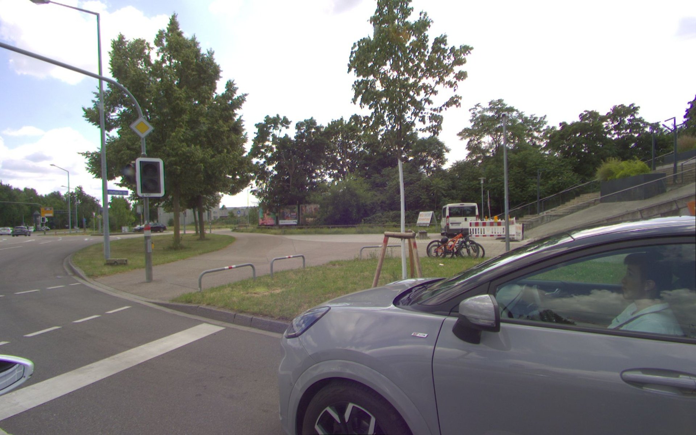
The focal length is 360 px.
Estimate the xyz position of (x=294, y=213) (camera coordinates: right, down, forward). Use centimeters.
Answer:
(-778, -150, 5141)

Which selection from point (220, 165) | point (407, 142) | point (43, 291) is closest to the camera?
point (407, 142)

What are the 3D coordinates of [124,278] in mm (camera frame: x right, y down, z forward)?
(-6393, 1488, 10174)

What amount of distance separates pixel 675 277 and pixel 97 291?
10116mm

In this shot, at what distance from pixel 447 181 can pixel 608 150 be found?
16.8m

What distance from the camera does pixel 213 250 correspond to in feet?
59.7

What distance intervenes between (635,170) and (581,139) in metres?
23.0

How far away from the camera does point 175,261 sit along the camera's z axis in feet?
45.7

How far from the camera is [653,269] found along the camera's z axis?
166 centimetres

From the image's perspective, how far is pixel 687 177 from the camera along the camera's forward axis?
59.6ft

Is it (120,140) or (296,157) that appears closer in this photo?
(120,140)

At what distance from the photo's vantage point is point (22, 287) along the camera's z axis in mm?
8769

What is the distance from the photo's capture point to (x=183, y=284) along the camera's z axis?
9040mm

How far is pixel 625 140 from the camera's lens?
39.5 meters

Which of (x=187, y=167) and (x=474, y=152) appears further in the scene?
(x=474, y=152)

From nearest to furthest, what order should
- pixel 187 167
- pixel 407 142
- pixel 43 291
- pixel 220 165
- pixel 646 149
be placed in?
pixel 407 142
pixel 43 291
pixel 187 167
pixel 220 165
pixel 646 149

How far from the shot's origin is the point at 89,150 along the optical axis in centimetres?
1829

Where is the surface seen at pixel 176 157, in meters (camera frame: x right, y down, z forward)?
(-8.00, -2.97, 16.57)

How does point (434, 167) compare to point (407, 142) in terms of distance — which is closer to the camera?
point (407, 142)

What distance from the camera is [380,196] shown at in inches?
1862

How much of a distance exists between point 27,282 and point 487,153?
1877 inches

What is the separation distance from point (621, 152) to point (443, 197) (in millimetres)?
19545

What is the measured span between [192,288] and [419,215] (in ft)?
110
